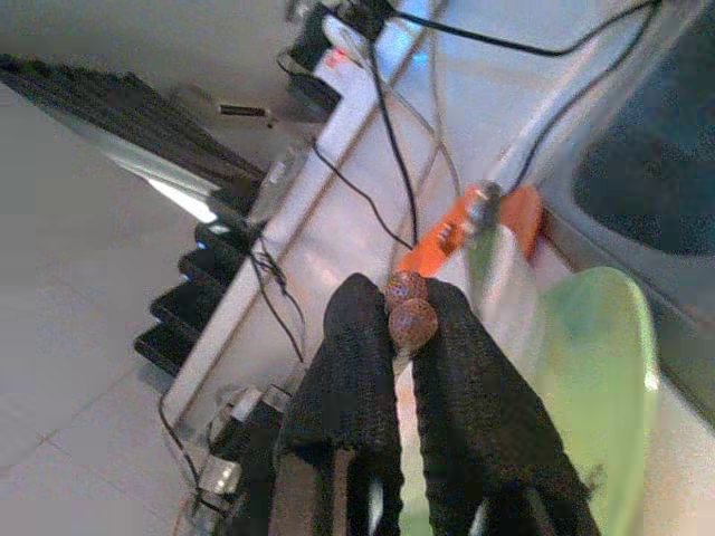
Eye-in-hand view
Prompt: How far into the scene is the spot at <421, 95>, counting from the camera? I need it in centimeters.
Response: approx. 52.4 centimeters

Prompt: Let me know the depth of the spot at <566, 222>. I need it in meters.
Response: approx. 0.342 meters

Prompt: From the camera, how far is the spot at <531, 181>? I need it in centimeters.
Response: approx. 50.3 centimeters

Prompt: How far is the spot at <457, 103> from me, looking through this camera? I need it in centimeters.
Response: approx. 52.9 centimeters

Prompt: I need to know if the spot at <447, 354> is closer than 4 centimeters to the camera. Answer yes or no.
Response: no

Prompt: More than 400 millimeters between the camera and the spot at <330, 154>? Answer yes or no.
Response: yes

